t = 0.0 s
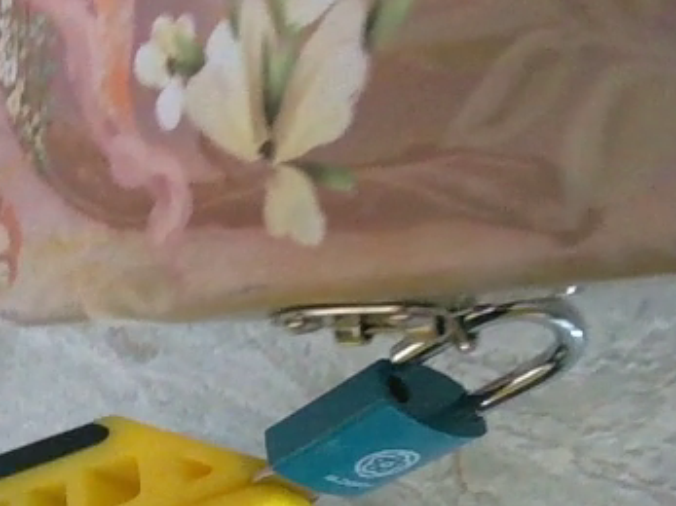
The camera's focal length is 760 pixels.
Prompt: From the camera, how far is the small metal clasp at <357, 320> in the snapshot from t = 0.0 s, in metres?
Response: 0.09 m

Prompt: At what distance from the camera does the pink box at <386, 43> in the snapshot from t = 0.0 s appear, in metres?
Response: 0.07 m

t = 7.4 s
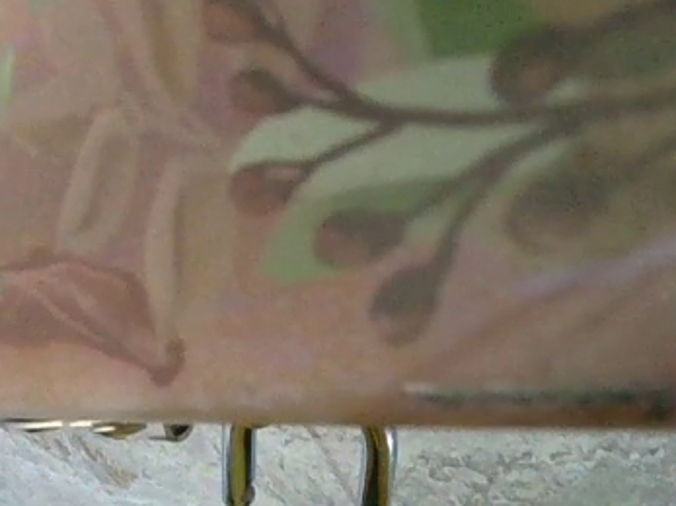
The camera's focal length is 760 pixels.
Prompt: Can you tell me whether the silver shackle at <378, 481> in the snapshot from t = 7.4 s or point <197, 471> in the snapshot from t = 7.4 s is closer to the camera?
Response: the silver shackle at <378, 481> in the snapshot from t = 7.4 s

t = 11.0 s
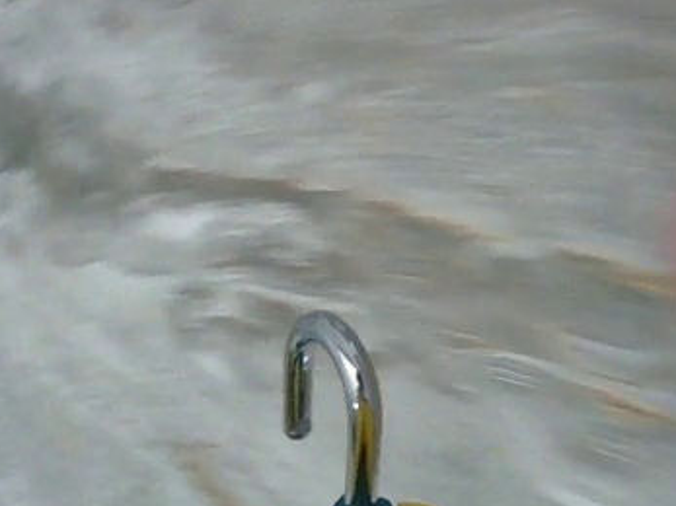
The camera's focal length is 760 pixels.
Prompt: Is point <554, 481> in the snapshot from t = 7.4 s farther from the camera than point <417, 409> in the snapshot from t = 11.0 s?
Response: no

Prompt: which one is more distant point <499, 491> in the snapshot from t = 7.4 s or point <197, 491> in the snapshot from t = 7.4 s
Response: point <197, 491> in the snapshot from t = 7.4 s

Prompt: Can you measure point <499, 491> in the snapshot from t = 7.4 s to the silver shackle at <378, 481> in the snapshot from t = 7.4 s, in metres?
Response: 0.06 m

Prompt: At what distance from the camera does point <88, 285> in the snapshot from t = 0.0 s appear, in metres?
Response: 0.10 m

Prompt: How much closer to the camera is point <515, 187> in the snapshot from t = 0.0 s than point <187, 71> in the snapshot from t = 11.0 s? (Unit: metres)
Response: 0.27 m

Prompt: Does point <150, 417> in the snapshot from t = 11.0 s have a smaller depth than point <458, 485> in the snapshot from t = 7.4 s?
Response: no

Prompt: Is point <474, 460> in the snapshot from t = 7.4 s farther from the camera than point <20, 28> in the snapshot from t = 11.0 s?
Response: no

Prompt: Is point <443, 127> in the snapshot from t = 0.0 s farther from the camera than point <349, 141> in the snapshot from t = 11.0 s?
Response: no

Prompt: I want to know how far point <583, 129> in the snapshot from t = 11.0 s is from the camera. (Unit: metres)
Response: 0.24 m

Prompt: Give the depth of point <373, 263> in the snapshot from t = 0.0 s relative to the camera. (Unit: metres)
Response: 0.07 m

